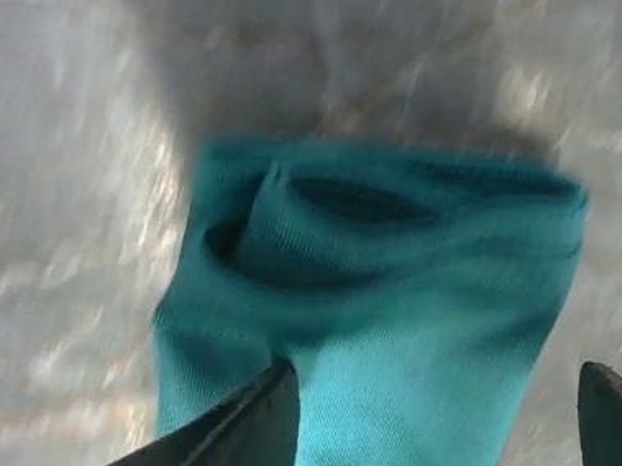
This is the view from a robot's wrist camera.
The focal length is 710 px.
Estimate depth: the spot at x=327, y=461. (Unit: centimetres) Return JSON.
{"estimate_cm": 14.7}
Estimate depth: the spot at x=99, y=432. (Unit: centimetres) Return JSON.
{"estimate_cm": 17.1}
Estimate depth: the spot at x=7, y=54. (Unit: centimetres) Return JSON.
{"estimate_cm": 13.1}
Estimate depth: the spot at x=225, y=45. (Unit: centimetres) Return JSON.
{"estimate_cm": 12.9}
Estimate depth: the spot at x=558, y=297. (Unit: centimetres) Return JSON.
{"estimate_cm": 13.8}
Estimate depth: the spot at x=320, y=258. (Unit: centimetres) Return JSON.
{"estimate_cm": 12.9}
